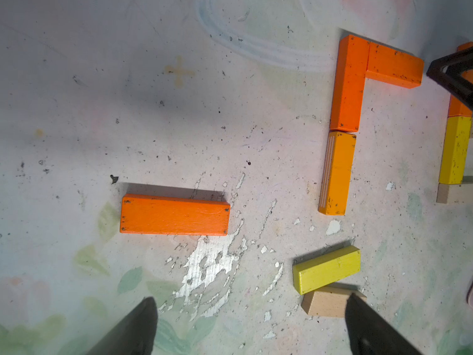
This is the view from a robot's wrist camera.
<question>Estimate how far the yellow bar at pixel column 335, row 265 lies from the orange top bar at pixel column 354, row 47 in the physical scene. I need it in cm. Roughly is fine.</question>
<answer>Measured point to point, the orange top bar at pixel column 354, row 47 and the yellow bar at pixel column 335, row 265 are 23cm apart.</answer>
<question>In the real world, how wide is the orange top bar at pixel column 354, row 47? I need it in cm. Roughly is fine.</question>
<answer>A gripper closing on the orange top bar at pixel column 354, row 47 needs an opening of about 3cm.</answer>
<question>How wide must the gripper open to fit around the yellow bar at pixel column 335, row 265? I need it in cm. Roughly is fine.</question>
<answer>To fit around the yellow bar at pixel column 335, row 265, the fingers should spread 3cm.</answer>
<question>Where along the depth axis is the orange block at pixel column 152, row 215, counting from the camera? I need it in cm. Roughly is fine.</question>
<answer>Looking through the camera, the orange block at pixel column 152, row 215 is about 17cm away.</answer>
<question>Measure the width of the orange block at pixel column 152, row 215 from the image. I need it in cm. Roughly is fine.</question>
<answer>The real width of the orange block at pixel column 152, row 215 is roughly 3cm.</answer>
